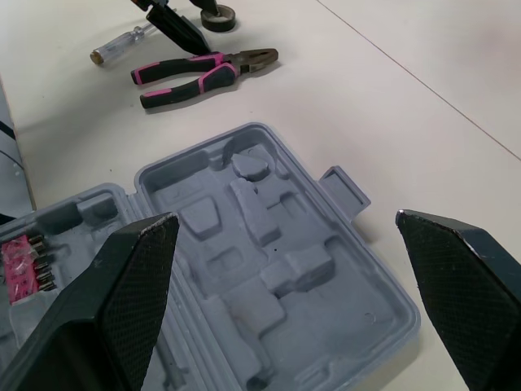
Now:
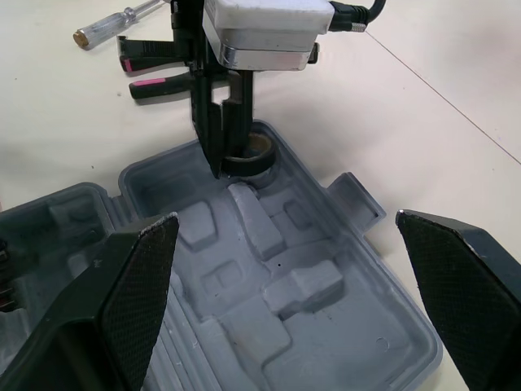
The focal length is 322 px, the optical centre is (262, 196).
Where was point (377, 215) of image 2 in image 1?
[362, 203]
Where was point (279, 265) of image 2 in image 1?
[275, 249]
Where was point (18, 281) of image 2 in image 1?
[53, 267]
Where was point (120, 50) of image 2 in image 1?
[131, 65]
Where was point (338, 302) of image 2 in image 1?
[328, 281]
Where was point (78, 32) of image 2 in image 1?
[94, 52]
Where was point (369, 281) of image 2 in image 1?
[356, 262]
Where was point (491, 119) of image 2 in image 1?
[479, 111]
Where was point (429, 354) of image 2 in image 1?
[408, 324]
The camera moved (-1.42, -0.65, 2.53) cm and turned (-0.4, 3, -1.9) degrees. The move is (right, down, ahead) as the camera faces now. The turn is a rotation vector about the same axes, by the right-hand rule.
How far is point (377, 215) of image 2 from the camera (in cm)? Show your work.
Same point in image 1: (362, 203)
Lens distortion: small
With the camera's turn undone = (362, 203) rotated by (0.4, -3, 1.9) degrees = (344, 204)
Shift in x = 344 - 377 = -33 px
Pixels from centre = 344 - 262 = 82 px
Depth = (focal length * move right - pixels from centre * move ahead) / shift = (322 * (-1.42) - 82 * 2.53) / (-33) = (-457.24 - 207.46) / (-33) = -664.7 / (-33) = 20.1 cm
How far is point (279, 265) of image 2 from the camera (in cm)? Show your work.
Same point in image 1: (275, 249)
Lens distortion: small
With the camera's turn undone = (275, 249) rotated by (0.4, -3, 1.9) degrees = (256, 247)
Shift in x = 256 - 279 = -23 px
Pixels from centre = 256 - 262 = -6 px
Depth = (focal length * move right - pixels from centre * move ahead) / shift = (322 * (-1.42) - (-6) * 2.53) / (-23) = (-457.24 - (-15.18)) / (-23) = -442.06 / (-23) = 19.2 cm
